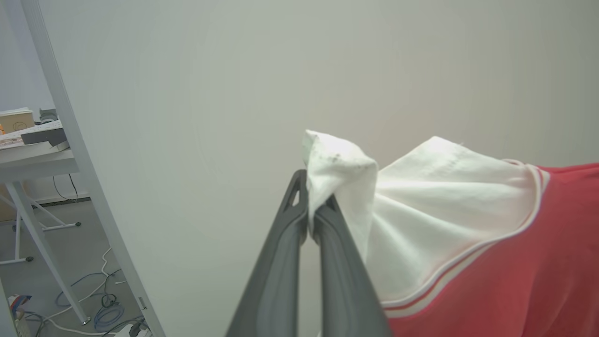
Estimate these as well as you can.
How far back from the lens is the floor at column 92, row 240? about 1541 millimetres
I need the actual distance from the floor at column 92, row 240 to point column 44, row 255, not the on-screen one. about 897 millimetres
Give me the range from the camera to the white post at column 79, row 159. about 369 millimetres
